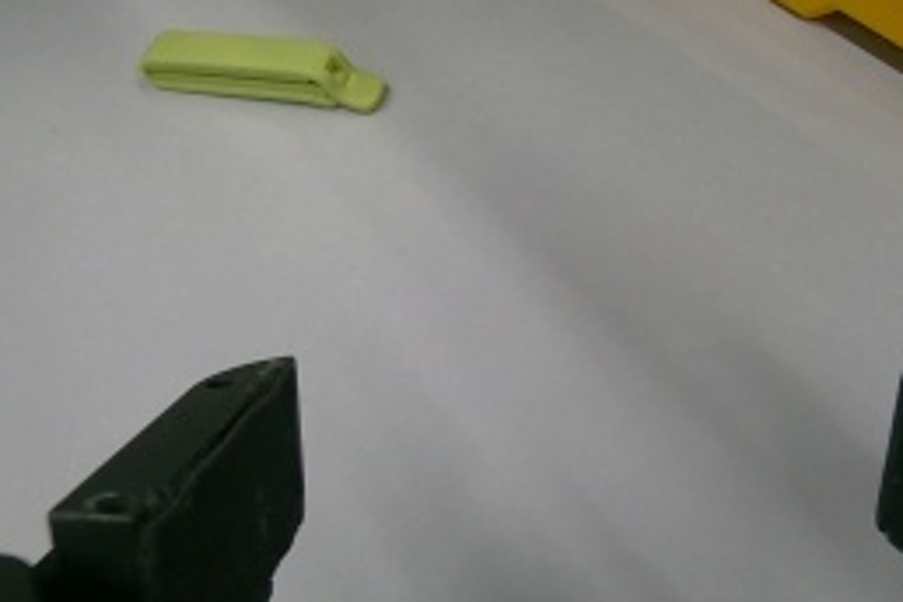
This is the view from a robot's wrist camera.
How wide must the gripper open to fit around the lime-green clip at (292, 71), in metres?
I'd put it at 0.015 m.
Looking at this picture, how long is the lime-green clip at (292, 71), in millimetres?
About 63 mm.
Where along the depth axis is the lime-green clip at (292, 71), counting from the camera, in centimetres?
The camera is 19.7 cm from the lime-green clip at (292, 71).
